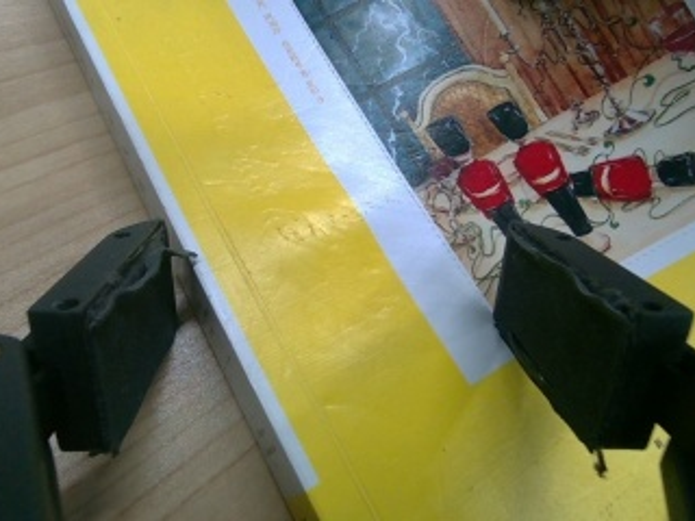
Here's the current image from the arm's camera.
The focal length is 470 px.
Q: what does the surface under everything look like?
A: it's a light tan surface with a wood grain pattern.
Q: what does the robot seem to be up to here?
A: it looks like the open gripper is reaching down toward a yellow book, maybe to grab or move it.
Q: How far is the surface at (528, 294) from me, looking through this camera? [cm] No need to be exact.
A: Around 9 centimeters
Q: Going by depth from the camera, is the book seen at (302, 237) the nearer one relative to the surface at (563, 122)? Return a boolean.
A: True
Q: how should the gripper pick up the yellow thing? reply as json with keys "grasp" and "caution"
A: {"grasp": "close the jaws on a edge, with one jaw on each face if it can be tipped up or slid past the table edge", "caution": "the cover is glossy and may slip, so grip firmly without creasing it"}
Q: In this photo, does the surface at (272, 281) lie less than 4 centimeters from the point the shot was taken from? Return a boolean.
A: False
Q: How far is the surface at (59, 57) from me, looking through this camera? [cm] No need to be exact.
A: Around 12 centimeters
